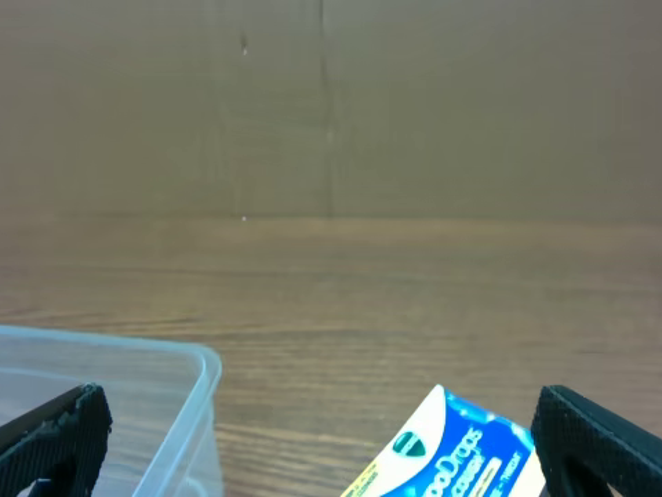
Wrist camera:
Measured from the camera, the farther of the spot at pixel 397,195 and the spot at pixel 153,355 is the spot at pixel 397,195.
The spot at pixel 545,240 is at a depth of 22 inches.
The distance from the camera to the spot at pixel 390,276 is 19 inches.
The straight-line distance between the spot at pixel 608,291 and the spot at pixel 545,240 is 5 inches.
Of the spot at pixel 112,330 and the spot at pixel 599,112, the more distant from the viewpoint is the spot at pixel 599,112.
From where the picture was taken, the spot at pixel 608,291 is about 18 inches away.
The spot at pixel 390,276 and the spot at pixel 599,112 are 12 inches apart.
